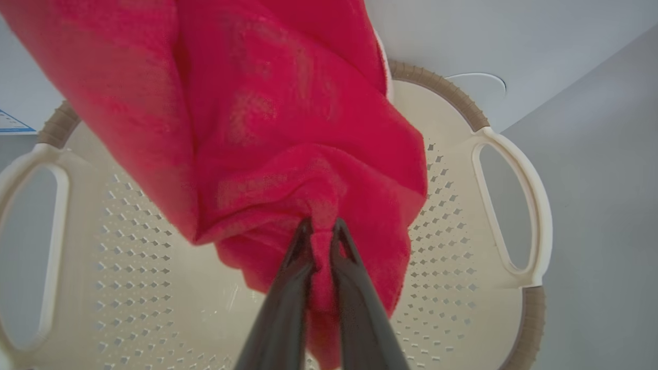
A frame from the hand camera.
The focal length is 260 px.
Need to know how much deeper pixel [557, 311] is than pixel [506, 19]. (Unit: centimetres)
roughly 13.4 centimetres
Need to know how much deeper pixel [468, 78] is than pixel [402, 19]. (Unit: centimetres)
roughly 6.3 centimetres
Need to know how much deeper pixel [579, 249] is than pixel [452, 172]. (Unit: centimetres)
roughly 17.4 centimetres
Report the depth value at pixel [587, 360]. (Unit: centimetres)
roughly 30.3 centimetres
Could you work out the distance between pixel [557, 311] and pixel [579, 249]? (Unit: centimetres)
roughly 10.7 centimetres
